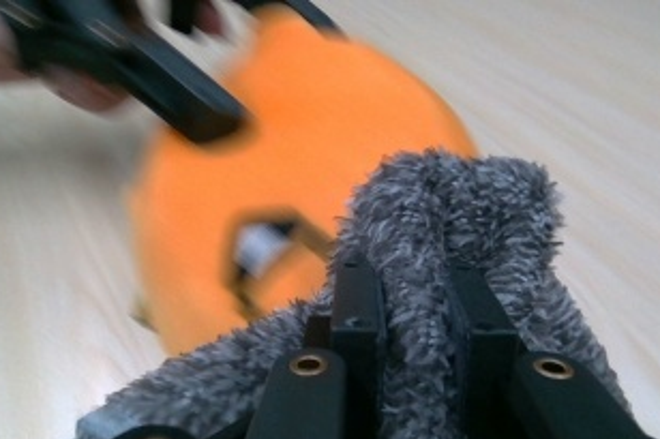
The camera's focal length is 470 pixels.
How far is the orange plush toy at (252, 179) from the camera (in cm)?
15.5
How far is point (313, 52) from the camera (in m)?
0.159
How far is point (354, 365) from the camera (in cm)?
7.4
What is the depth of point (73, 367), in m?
0.191
